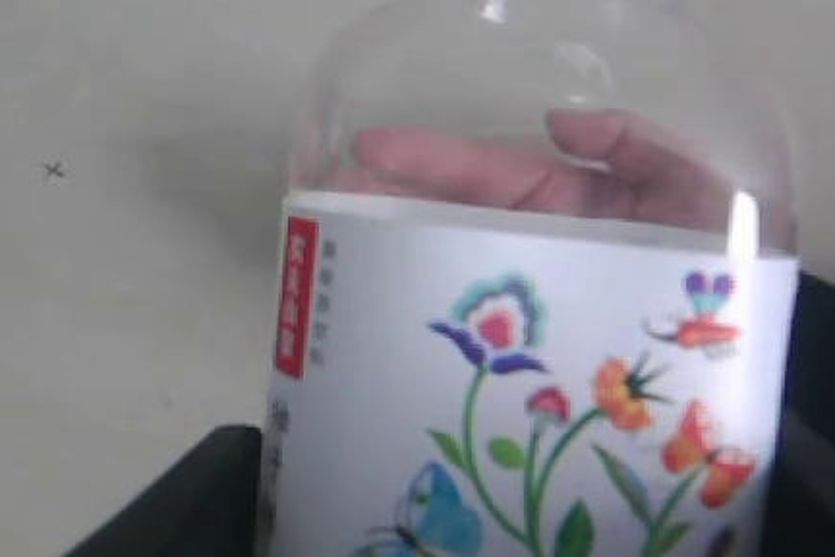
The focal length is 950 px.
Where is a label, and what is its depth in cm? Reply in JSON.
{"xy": [520, 432], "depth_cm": 8.7}
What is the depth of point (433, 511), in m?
0.088
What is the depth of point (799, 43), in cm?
39.0
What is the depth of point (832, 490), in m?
0.096
